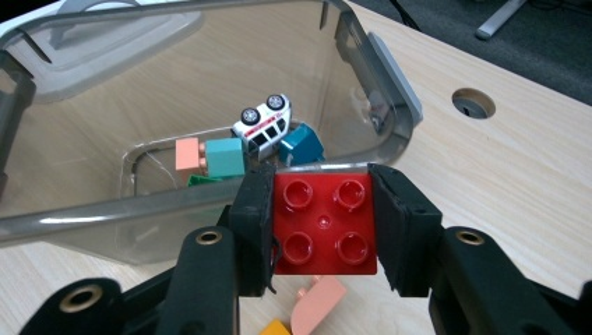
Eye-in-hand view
the white toy car located at (x=261, y=127) real-world length: 5.9 centimetres
lens-to-teal block located at (x=225, y=157) distance: 26.6 centimetres
the white toy car located at (x=261, y=127) range from camera: 27.1 centimetres
range to the blue block located at (x=300, y=147): 27.4 centimetres
